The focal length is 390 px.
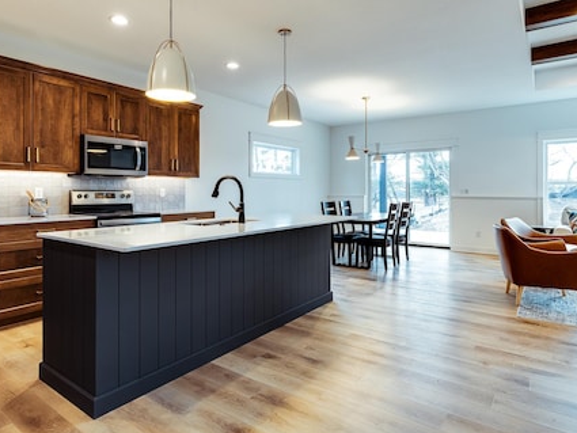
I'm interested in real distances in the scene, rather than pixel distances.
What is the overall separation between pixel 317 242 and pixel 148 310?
2.01m

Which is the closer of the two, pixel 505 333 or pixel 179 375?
pixel 179 375

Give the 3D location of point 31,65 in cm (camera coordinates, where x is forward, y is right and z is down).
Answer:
(336, -236, -139)

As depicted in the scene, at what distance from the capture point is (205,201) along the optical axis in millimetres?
5711

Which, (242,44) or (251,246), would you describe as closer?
(251,246)

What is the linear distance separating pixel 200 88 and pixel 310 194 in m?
3.63

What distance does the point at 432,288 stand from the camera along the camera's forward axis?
4697mm

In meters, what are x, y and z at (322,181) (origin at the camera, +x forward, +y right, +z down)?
(8.82, 0.74, -0.82)

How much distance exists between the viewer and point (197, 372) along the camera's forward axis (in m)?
2.51

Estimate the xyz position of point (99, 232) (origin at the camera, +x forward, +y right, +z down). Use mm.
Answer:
(2433, -1212, 100)

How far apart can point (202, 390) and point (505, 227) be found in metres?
3.46

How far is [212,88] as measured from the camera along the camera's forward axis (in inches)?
217

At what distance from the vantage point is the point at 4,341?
292 cm

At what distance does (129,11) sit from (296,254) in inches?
98.8

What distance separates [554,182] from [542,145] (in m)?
0.65

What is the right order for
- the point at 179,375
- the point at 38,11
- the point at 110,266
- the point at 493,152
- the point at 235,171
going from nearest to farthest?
the point at 110,266 → the point at 179,375 → the point at 38,11 → the point at 235,171 → the point at 493,152

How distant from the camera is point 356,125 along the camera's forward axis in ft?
28.2

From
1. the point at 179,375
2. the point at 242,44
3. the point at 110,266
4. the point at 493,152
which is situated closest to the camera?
the point at 110,266

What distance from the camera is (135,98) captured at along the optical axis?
4.30 meters

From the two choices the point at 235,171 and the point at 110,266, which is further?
the point at 235,171

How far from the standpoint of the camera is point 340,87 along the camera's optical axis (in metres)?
5.51

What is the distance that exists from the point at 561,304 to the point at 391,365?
2.45 metres

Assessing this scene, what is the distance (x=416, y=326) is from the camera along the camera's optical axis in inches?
135
